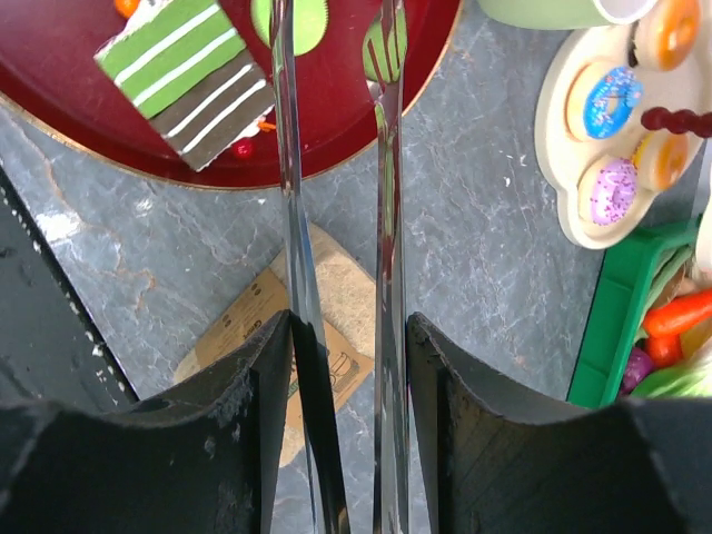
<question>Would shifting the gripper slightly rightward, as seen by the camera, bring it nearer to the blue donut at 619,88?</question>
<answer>yes</answer>
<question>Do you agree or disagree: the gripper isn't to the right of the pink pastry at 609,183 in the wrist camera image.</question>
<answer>agree</answer>
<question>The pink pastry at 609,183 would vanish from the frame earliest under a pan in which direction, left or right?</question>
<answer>left</answer>
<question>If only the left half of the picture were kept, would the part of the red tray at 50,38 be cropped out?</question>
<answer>no</answer>
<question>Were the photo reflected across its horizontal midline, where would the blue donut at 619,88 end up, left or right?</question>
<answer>right</answer>
